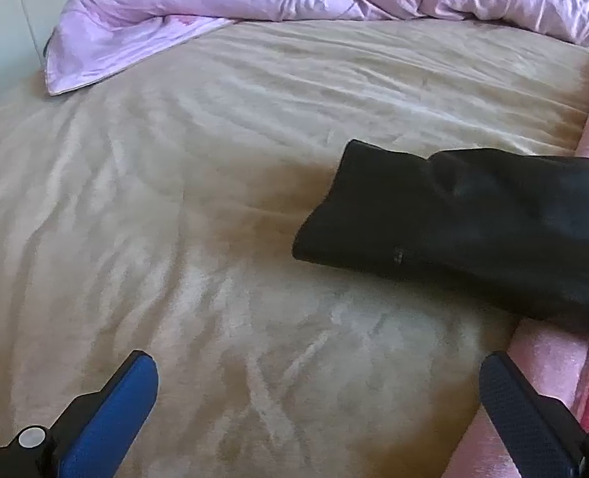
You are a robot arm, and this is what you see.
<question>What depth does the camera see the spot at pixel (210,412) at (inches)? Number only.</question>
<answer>5.5</answer>
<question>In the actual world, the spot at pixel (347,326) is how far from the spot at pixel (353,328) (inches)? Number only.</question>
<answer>0.1</answer>
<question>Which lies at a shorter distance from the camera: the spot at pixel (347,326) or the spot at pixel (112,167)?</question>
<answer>spot at pixel (347,326)</answer>
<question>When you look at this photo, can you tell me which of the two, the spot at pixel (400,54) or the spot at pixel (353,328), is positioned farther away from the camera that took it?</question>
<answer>spot at pixel (400,54)</answer>
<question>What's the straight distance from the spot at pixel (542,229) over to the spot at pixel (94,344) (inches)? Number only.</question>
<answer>8.5</answer>
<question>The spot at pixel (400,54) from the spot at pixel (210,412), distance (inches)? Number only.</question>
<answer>16.2</answer>
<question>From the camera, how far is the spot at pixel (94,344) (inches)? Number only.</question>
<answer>6.4</answer>
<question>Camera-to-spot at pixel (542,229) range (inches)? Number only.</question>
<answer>6.3</answer>
